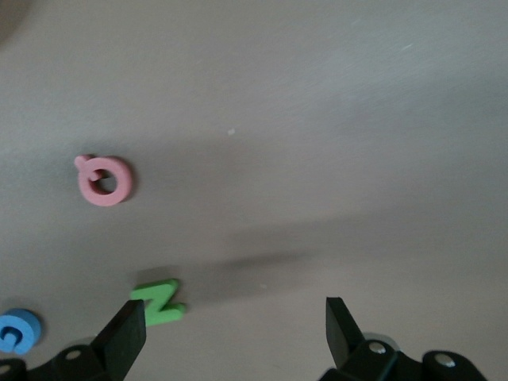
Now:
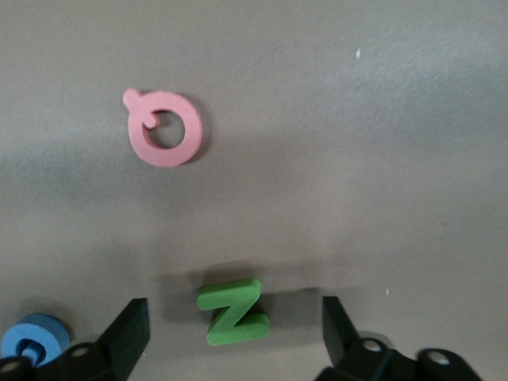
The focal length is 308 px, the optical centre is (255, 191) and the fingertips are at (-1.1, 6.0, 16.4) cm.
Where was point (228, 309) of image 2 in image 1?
[153, 300]
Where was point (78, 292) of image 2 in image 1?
[47, 292]
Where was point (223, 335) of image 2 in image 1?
[151, 318]
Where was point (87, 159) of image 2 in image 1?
[51, 201]
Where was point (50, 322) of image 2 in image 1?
[25, 314]
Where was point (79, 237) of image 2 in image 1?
[46, 253]
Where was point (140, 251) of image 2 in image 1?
[91, 261]
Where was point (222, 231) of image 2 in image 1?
[148, 246]
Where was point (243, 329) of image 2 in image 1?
[164, 313]
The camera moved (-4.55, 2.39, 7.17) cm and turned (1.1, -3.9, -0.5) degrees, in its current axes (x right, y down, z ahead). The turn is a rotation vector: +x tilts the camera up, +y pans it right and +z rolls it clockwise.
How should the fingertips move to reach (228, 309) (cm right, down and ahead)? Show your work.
Match in image 1: (153, 300)
Lens distortion: small
Corrected for the turn = (153, 300) rotated by (-1.1, 3.9, 0.5) degrees = (174, 304)
Parallax in x = 174 − 228 = -54 px
Pixels from centre = 174 − 255 = -81 px
Depth = (focal length × move right − pixels from centre × move ahead) ÷ parallax = (308 × (-4.55) − (-81) × 7.17) ÷ (-54) = (-1401.4 − (-580.77)) ÷ (-54) = -820.63 ÷ (-54) = 15.2 cm
Right of the camera = (x − centre x) × depth ÷ focal length = (228 − 255) × 15.2 ÷ 308 = -1.3 cm
Down from the camera = (y − centre y) × depth ÷ focal length = (309 − 191) × 15.2 ÷ 308 = 5.8 cm
From the fingertips = (right, down, depth) − fingertips = (-1.3, 5.8, 15.2) − (-1.1, 6.0, 16.4) = (-0.2, -0.2, -1.2) cm
Between the fingers? yes
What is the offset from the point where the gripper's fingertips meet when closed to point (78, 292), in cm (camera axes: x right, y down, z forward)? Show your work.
Match in image 1: (47, 292)
Lens distortion: small
Corrected for the turn = (47, 292) rotated by (-1.1, 3.9, 0.5) degrees = (74, 293)
Parallax in x = 74 − 78 = -4 px, too small to triangulate
Depth ≈ 15.9 cm
Right of the camera = (x − centre x) × depth ÷ focal length = (78 − 255) × 15.9 ÷ 308 = -9.1 cm
Down from the camera = (y − centre y) × depth ÷ focal length = (292 − 191) × 15.9 ÷ 308 = 5.2 cm
From the fingertips = (right, down, depth) − fingertips = (-9.1, 5.2, 15.9) − (-1.1, 6.0, 16.4) = (-8.0, -0.8, -0.5) cm
Between the fingers? no
